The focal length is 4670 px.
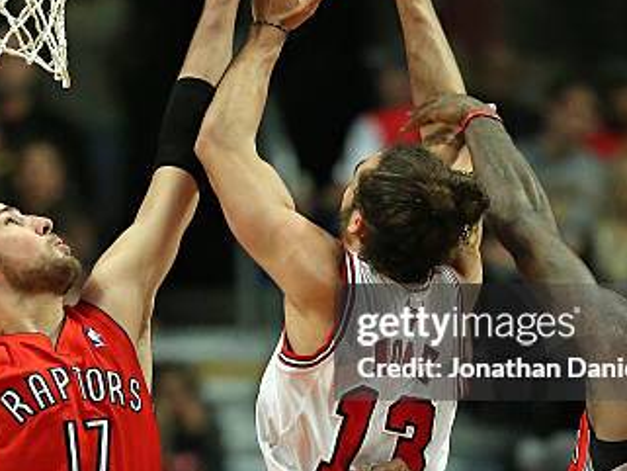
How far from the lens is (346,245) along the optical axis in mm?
10840

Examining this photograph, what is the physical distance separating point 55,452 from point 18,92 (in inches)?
438

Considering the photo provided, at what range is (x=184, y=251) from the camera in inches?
906

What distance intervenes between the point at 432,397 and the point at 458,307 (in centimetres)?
29

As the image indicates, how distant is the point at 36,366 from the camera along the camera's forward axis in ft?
35.2

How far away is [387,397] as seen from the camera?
10.8 meters

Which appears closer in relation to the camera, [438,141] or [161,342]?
[438,141]

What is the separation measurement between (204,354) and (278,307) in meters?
0.41

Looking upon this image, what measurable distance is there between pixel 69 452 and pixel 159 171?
1.24 metres

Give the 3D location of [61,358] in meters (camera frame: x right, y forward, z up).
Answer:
(-0.58, 10.80, -0.28)

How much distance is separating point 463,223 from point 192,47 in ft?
4.10

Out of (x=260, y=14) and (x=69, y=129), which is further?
(x=69, y=129)

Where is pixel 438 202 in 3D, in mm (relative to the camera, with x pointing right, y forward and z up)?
(282, 10530, 75)

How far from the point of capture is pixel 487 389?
15487mm

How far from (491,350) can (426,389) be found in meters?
1.61

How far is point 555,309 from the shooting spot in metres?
11.1

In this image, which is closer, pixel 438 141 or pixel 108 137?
pixel 438 141

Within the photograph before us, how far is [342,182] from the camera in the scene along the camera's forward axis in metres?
21.5

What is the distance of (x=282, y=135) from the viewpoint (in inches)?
891

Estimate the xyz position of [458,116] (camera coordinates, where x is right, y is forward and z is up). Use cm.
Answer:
(35, 1137, 29)

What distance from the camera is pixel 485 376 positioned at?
1467 cm
